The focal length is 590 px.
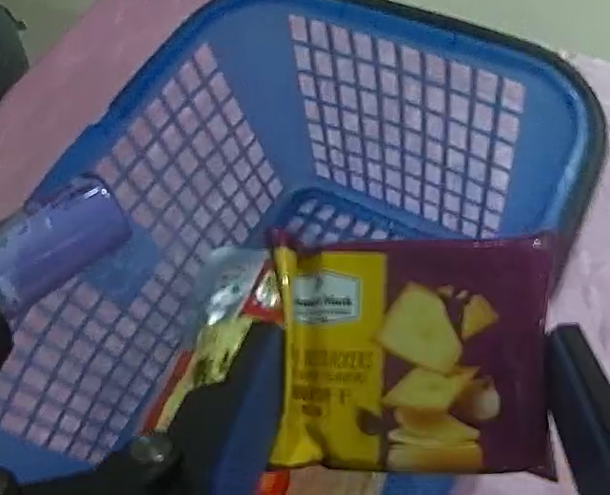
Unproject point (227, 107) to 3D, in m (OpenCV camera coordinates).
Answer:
(-0.038, -0.065, 0.270)

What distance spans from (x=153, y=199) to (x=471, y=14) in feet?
2.853

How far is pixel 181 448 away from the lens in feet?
0.271

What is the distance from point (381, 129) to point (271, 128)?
0.197ft

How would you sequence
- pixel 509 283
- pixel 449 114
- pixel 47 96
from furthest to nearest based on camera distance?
1. pixel 47 96
2. pixel 449 114
3. pixel 509 283

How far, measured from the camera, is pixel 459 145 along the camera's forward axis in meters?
0.242

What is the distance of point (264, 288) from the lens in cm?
26.1

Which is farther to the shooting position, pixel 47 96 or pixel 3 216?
pixel 47 96

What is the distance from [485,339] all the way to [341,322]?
3.0 cm

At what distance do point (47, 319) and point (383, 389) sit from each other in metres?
0.167

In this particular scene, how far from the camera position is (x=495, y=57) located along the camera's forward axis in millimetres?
195

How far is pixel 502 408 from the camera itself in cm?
10.8

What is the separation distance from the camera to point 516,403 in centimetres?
10.8

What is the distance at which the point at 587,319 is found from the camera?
258 millimetres

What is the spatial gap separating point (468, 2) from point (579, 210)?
94.0 cm

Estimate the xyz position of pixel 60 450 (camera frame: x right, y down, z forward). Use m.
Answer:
(-0.118, 0.096, 0.247)

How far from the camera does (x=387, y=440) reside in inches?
4.43

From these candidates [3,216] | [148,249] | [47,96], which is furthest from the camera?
[47,96]

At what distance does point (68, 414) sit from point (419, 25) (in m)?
0.227

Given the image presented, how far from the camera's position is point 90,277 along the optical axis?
242 mm

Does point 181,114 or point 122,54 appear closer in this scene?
point 181,114

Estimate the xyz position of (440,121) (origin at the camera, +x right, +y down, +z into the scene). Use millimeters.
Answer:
(56, -53, 238)

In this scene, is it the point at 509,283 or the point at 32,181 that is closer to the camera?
the point at 509,283
